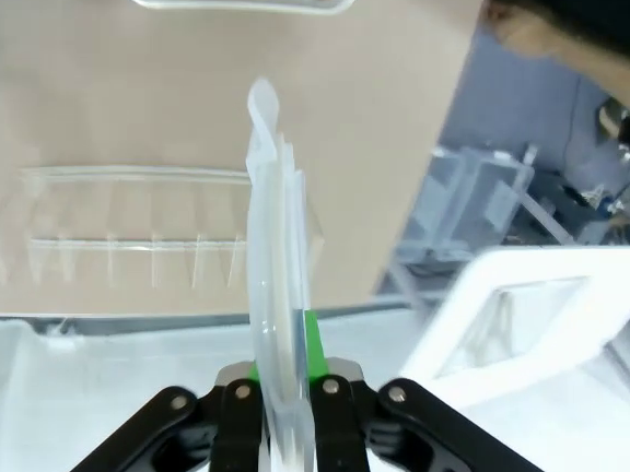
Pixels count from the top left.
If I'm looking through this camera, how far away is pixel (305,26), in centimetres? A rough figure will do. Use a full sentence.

Relative to the camera, pixel (305,26) sits at a depth of 34 centimetres.

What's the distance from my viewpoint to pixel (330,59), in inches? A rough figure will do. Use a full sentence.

The camera is separated from pixel (330,59) by 14 inches.

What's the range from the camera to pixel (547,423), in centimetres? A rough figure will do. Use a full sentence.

Measured from the camera, pixel (547,423) is 149 centimetres away.

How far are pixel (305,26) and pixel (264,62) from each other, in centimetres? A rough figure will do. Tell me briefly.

Straight-line distance, pixel (305,26) to pixel (264,62): 5 centimetres.

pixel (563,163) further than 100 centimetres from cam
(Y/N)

Y

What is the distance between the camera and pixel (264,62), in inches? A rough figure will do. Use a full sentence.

The distance from the camera to pixel (264,62) is 14 inches.

